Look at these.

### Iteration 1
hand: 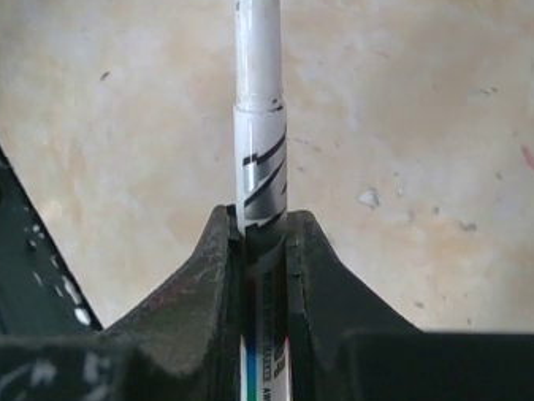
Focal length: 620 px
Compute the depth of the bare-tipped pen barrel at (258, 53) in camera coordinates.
Along the camera's viewing axis, the bare-tipped pen barrel at (258, 53) is 0.111 m out.

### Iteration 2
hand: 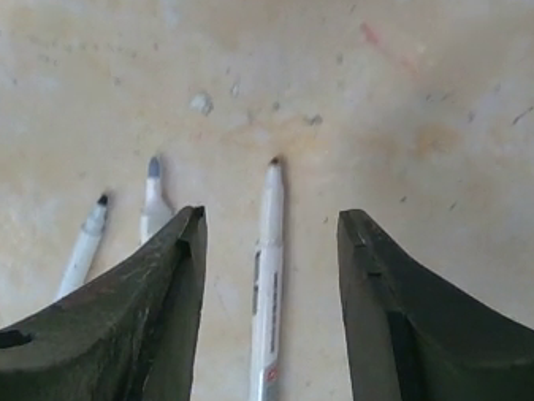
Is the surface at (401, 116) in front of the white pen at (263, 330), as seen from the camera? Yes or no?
yes
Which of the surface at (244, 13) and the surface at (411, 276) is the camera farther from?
Comparing the surface at (244, 13) with the surface at (411, 276), the object at greater depth is the surface at (244, 13).
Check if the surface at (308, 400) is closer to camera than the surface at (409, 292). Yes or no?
no
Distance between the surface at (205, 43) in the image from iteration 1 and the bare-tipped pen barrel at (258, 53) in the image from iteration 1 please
The real-world distance between the surface at (205, 43) in the image from iteration 1 and the bare-tipped pen barrel at (258, 53) in the image from iteration 1 is approximately 0.214 m.
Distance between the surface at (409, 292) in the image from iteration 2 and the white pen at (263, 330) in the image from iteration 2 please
The 3D distance between the surface at (409, 292) in the image from iteration 2 and the white pen at (263, 330) in the image from iteration 2 comes to 0.154 m.
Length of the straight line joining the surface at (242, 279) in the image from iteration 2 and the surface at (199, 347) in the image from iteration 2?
distance from the surface at (242, 279) in the image from iteration 2 to the surface at (199, 347) in the image from iteration 2 is roughly 0.035 m
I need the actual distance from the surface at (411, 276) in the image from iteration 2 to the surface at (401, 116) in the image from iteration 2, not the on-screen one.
Between the surface at (411, 276) in the image from iteration 2 and the surface at (401, 116) in the image from iteration 2, the distance is 0.117 m.
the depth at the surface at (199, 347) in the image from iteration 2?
The distance from the camera to the surface at (199, 347) in the image from iteration 2 comes out to 0.254 m.
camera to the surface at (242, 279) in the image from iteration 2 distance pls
The depth of the surface at (242, 279) in the image from iteration 2 is 0.241 m.
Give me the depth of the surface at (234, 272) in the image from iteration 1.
The surface at (234, 272) in the image from iteration 1 is at a depth of 0.104 m.
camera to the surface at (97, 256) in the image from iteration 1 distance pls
The depth of the surface at (97, 256) in the image from iteration 1 is 0.356 m.
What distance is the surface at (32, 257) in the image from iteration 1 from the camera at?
Looking through the camera, the surface at (32, 257) in the image from iteration 1 is about 0.384 m away.
